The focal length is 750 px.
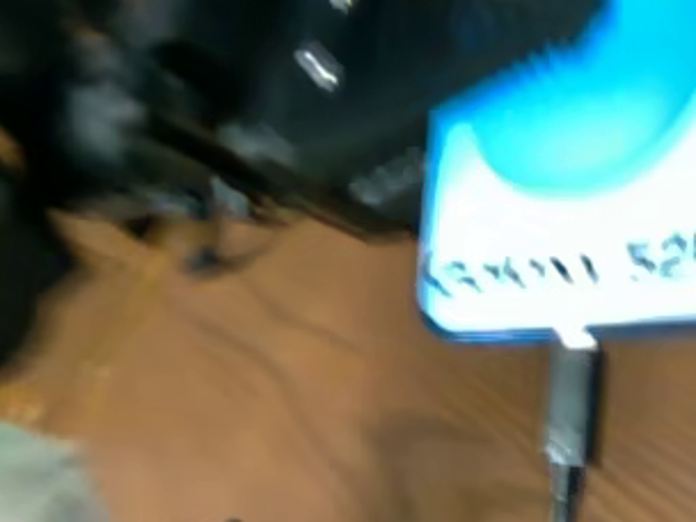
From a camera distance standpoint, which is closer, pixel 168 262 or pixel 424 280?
pixel 424 280

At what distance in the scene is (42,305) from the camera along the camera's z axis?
247 millimetres

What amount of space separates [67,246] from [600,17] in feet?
0.58

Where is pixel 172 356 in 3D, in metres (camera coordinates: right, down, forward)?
(-0.165, 0.093, 0.752)

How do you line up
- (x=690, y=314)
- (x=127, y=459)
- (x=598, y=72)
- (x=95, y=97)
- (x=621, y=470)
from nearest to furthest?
1. (x=690, y=314)
2. (x=598, y=72)
3. (x=95, y=97)
4. (x=621, y=470)
5. (x=127, y=459)

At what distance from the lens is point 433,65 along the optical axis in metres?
0.17

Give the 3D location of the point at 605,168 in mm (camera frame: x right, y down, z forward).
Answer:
(52, -19, 144)

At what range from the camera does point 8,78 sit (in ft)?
0.77

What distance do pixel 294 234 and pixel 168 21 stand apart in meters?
0.49

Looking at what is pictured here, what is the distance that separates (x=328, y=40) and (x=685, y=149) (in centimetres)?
8.7

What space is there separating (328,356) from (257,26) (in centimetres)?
37.7

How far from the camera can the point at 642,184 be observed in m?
0.14

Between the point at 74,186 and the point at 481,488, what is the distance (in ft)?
0.82

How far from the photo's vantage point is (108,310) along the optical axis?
87.0 centimetres

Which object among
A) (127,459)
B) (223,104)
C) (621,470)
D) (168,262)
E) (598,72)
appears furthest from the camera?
(168,262)

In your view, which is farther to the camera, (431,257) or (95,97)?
(95,97)

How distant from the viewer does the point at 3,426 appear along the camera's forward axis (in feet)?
2.83

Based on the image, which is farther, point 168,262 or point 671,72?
point 168,262

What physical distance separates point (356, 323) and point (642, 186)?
40.8 centimetres

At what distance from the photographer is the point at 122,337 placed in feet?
2.87

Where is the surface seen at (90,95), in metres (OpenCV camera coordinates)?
(-0.074, -0.049, 0.237)

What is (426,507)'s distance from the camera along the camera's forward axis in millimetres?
408

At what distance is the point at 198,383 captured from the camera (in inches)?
27.05
